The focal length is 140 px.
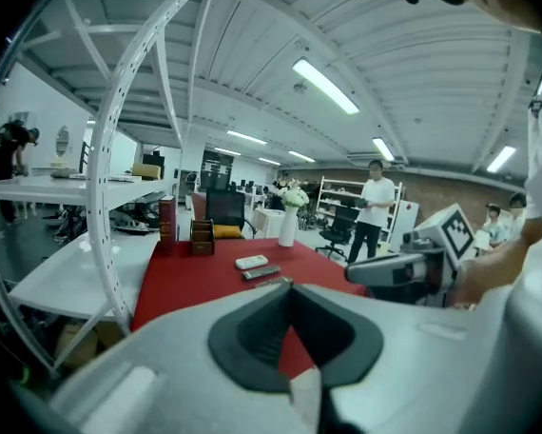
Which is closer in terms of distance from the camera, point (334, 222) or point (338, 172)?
point (334, 222)

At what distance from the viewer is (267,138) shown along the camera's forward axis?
4.699 m

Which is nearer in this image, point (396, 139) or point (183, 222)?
point (396, 139)

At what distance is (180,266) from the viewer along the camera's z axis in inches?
18.77

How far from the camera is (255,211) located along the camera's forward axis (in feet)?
9.039

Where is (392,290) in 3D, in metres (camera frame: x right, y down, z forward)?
(0.180, 0.115, 0.159)

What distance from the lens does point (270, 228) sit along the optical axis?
2370 millimetres

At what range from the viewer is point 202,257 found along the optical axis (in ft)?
1.860

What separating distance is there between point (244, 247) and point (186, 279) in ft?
1.144

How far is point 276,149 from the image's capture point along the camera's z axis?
508.0 centimetres

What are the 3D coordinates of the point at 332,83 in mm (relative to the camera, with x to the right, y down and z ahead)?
(709, -1646, 1257)

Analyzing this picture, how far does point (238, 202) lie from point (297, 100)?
2328mm

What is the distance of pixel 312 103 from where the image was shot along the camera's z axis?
2279mm

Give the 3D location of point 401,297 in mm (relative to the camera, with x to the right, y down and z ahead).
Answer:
(194, 125, 149)

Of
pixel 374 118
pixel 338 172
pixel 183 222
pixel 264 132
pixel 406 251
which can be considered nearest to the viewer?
pixel 406 251

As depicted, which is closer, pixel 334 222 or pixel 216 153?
pixel 334 222

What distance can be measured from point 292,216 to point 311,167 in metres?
5.512

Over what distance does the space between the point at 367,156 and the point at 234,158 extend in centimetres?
466.5

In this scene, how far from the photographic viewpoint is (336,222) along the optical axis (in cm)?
278.1

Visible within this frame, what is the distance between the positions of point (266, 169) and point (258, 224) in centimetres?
354.0

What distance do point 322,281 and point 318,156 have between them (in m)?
5.396

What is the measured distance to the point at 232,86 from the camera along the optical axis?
2148 mm

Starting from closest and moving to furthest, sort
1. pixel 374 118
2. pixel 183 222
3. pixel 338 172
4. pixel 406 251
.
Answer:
1. pixel 406 251
2. pixel 374 118
3. pixel 183 222
4. pixel 338 172
